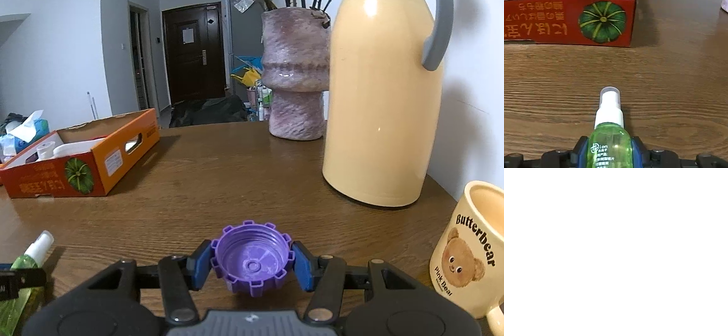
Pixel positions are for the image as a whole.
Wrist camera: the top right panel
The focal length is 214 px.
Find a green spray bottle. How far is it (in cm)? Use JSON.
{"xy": [610, 156], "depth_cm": 11.9}
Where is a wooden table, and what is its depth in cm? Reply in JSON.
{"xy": [526, 93], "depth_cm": 21.1}
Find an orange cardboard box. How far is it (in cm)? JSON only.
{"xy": [537, 24], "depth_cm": 25.5}
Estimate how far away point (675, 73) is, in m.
0.243
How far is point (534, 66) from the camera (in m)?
0.243
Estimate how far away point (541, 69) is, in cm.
23.9
